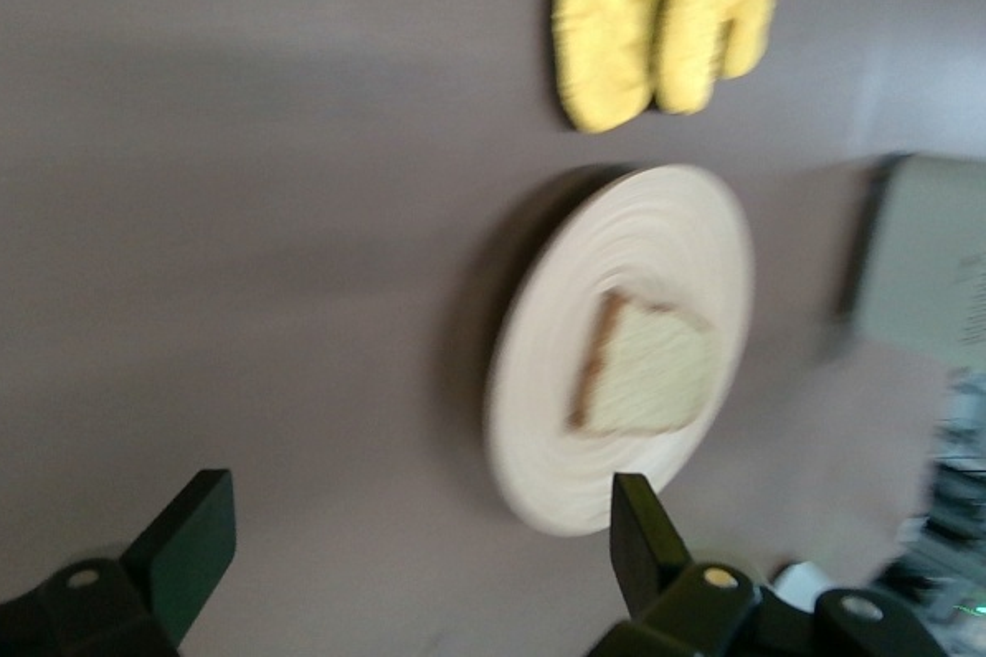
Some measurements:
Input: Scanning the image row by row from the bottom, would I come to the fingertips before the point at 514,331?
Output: yes
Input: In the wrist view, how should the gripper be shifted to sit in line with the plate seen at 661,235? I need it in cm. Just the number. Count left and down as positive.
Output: (-16.3, -5.8)
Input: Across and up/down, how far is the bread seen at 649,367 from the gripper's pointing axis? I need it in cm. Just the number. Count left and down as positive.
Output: (-16.3, 5.1)
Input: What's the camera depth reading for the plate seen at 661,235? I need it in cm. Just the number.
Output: 49.4
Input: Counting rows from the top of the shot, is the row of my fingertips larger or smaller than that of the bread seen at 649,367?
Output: larger
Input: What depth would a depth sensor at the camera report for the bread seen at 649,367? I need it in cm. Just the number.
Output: 52.6
